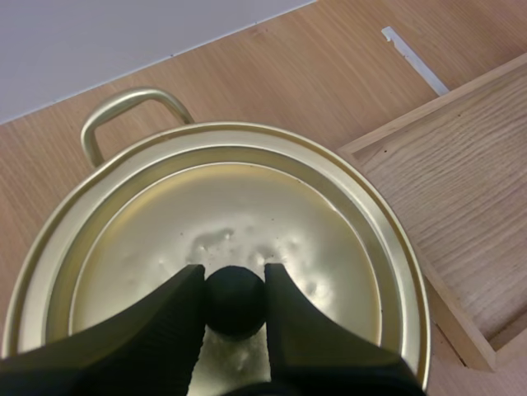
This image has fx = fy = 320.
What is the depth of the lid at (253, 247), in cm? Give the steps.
Physical span ≈ 16.8 cm
Edges: (40, 232), (416, 260)
Apparent span = sqrt((416 - 40)^2 + (260 - 232)^2) = 377 px
Distance = focal length * physical span / apparent span = 320 * 16.8 / 377 = 14.3 cm
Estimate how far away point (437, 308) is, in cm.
20.0
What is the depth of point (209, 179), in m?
0.159
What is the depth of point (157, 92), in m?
0.151
